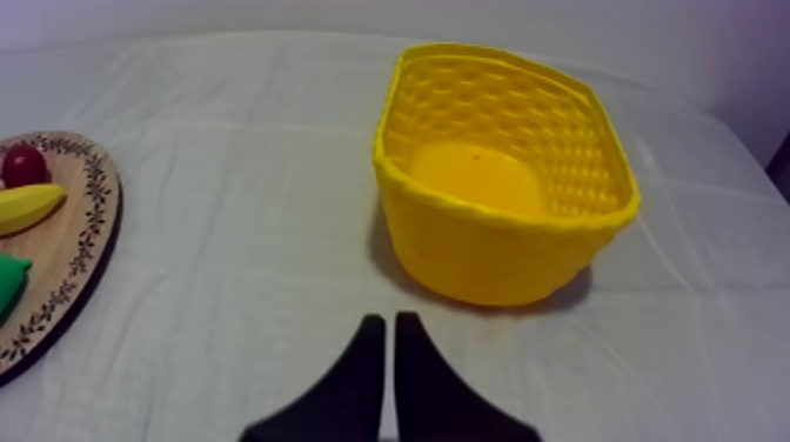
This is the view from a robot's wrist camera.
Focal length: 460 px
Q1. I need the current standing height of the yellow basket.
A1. 10.2 cm

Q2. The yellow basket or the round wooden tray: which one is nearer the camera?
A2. The round wooden tray

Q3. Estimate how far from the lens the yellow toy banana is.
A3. 27.5 cm

